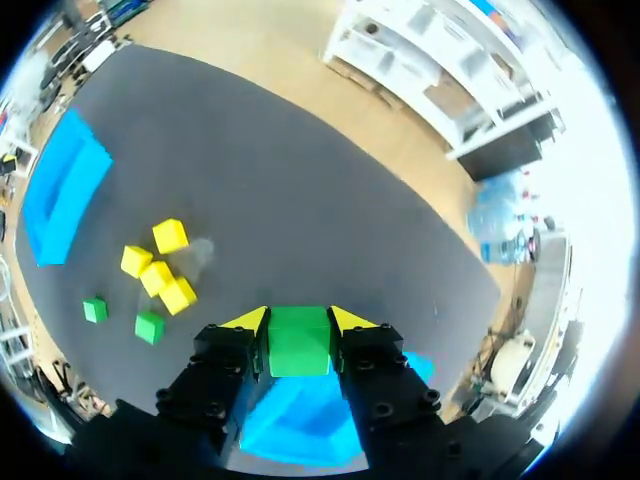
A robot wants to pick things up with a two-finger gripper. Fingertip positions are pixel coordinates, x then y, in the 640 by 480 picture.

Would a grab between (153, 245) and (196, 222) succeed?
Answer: Yes

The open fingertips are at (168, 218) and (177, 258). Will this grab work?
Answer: Yes

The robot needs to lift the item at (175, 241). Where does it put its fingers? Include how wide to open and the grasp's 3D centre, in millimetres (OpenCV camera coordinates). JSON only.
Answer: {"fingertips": [[169, 209], [183, 265]], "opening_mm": 73, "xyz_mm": [-159, 4, 221]}

